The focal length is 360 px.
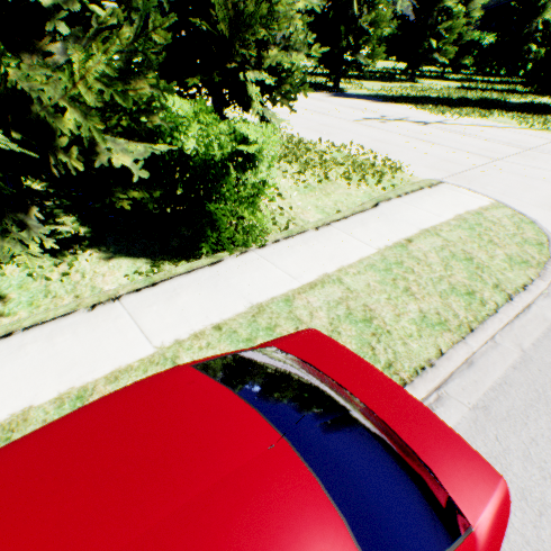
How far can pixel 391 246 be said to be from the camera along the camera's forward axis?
20.7 feet

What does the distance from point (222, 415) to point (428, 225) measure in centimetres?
662

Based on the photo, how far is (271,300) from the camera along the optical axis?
4.75 meters

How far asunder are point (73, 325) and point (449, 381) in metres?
4.31

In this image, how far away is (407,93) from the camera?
22.9 m

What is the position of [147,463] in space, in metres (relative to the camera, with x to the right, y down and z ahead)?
(-0.50, 0.73, 1.31)

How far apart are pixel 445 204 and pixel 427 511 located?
7.66m

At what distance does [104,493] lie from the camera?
120 centimetres

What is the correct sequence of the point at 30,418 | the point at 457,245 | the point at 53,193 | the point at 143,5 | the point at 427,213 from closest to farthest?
1. the point at 30,418
2. the point at 143,5
3. the point at 53,193
4. the point at 457,245
5. the point at 427,213

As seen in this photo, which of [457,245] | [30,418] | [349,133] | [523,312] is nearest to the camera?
[30,418]

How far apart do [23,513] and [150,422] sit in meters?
0.51

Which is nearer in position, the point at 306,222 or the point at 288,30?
the point at 306,222

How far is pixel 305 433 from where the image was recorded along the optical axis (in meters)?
1.64

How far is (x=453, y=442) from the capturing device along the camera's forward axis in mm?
2076

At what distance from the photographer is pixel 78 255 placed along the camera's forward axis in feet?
17.8

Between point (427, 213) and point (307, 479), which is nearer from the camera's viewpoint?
point (307, 479)

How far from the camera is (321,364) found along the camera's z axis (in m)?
2.43

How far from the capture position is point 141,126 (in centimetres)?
536

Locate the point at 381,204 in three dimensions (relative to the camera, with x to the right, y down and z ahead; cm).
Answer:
(221, -147, 789)

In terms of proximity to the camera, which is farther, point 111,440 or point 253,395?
point 253,395

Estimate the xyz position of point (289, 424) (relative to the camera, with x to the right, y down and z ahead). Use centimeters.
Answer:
(6, 71, 166)

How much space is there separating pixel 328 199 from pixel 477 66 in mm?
44143

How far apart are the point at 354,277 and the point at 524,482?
3.06m
